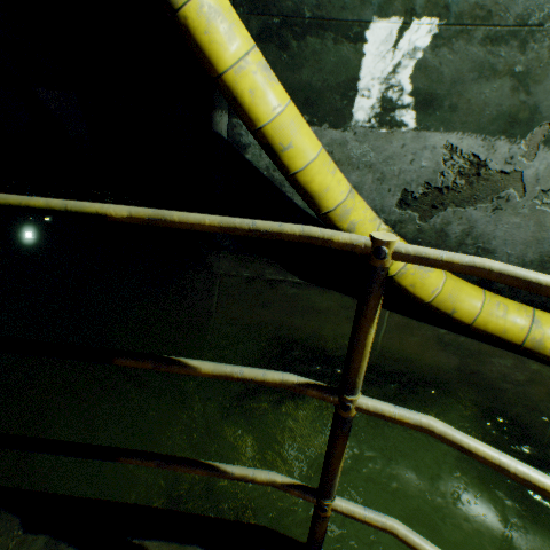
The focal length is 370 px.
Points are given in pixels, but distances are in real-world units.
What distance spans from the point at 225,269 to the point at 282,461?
7.38ft

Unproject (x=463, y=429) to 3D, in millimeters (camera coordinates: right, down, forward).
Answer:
(1531, 1243, 3245)

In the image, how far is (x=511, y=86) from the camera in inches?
128

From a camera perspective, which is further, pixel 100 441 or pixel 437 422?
pixel 100 441

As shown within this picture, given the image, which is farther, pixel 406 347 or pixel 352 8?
pixel 406 347

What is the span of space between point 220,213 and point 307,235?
344 centimetres

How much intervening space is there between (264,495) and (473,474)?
1.62 m

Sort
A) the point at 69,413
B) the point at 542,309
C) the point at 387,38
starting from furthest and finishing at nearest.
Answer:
the point at 542,309
the point at 387,38
the point at 69,413

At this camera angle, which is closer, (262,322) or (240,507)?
(240,507)

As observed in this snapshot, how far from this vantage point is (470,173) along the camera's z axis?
370cm

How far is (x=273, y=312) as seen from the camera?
4203 mm

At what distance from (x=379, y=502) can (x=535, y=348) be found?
209 centimetres

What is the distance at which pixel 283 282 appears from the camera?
4439 mm

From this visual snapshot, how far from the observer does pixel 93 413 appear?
307 cm

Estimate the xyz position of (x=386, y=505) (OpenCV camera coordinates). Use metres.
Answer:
(0.75, 1.57, 2.73)

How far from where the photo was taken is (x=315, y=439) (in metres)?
3.13

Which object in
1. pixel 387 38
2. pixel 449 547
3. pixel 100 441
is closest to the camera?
pixel 449 547

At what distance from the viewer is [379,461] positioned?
303 centimetres

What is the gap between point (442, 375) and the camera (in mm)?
3725

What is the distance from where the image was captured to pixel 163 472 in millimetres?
2711

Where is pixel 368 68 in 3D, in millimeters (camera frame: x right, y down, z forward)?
(899, -2017, 3449)

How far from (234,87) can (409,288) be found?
8.16 ft

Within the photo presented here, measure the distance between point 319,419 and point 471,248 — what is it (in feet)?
7.78
